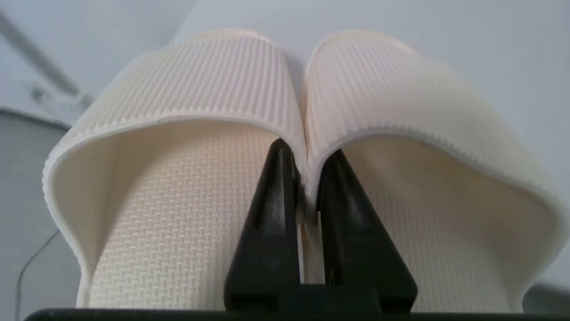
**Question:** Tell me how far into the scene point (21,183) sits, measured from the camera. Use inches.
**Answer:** 44 in

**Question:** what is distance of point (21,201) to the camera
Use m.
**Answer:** 1.09 m

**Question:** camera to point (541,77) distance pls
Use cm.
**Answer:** 22 cm

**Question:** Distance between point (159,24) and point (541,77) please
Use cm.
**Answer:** 53 cm

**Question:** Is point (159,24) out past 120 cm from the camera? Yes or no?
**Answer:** no

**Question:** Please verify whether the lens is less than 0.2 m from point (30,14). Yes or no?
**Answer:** no

